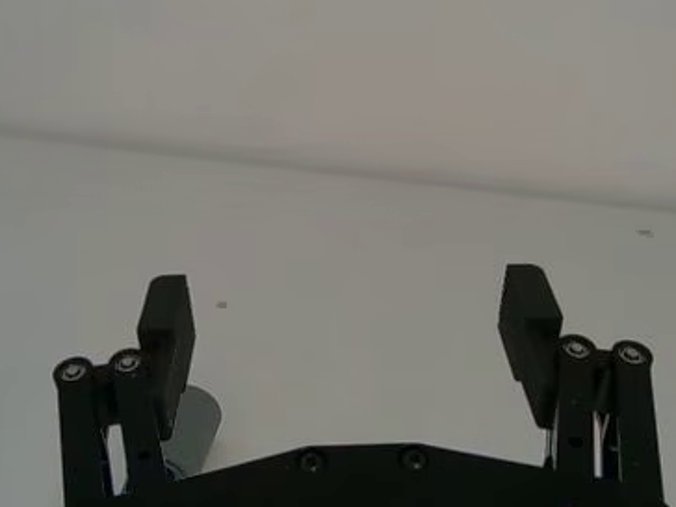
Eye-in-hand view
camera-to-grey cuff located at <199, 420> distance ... 29 centimeters.
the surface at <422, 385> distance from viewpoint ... 34 centimeters.
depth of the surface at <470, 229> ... 44 centimeters.
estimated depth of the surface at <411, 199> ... 46 centimeters.
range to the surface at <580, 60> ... 41 centimeters.
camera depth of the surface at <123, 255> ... 40 centimeters.
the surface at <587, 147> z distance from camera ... 44 centimeters.
